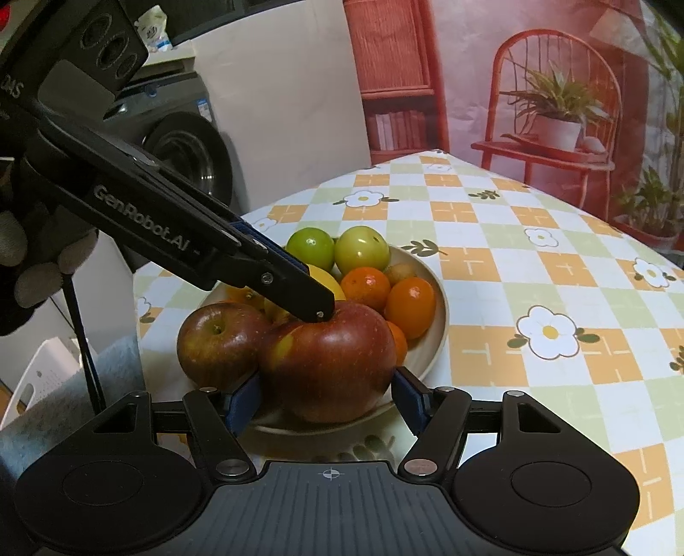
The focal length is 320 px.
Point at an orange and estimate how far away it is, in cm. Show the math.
Position in the image: (411, 303)
Endpoints: (393, 287), (430, 323)
Size in the image = sqrt((430 - 393)^2 + (323 - 287)^2) = 52 px
Actual size: about 3.6 cm
Distance = focal length * actual size / size in the image = 320 * 3.6 / 52 = 22.2 cm
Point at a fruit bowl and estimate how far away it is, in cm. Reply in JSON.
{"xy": [423, 350], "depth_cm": 20.2}
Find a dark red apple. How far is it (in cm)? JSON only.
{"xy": [219, 338], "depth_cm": 17.1}
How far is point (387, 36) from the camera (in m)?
0.56
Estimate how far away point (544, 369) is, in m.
0.18
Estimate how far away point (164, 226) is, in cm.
8.1
